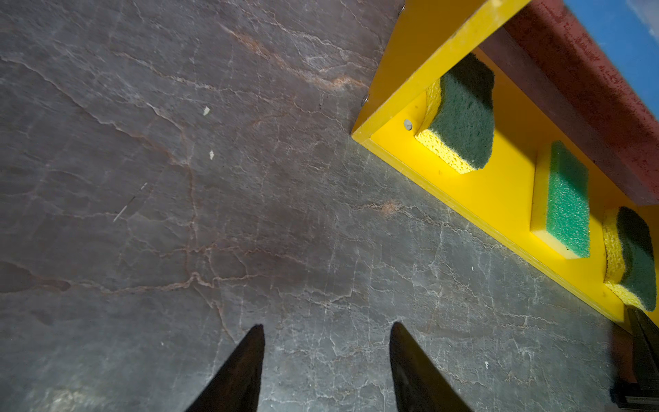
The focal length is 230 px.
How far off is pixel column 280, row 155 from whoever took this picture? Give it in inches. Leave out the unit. 6.8
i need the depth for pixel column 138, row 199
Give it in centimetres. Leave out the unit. 13.4
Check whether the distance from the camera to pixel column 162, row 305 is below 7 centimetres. No.
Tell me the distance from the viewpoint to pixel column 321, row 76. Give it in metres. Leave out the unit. 0.200
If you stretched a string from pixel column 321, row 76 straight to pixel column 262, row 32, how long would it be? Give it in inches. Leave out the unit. 2.2
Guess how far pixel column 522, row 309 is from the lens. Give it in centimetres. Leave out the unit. 24.8
